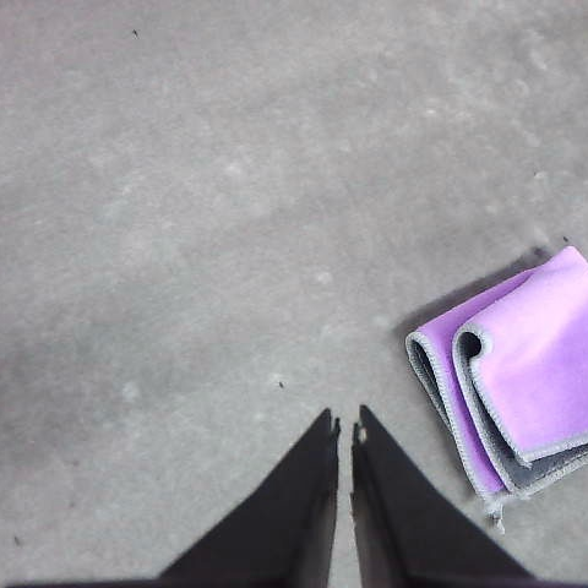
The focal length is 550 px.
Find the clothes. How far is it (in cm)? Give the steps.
Location: (543, 374)
Opposite edges: (489, 289), (581, 465)
Apparent span = √((581 - 489)² + (465 - 289)²) = 199 px
Real span ≈ 11.9 cm
Distance = focal length × real span / apparent span = 550 × 11.9 / 199 = 32.9 cm
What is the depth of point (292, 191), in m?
0.358
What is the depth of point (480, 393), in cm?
32.4
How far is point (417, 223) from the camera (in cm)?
37.0
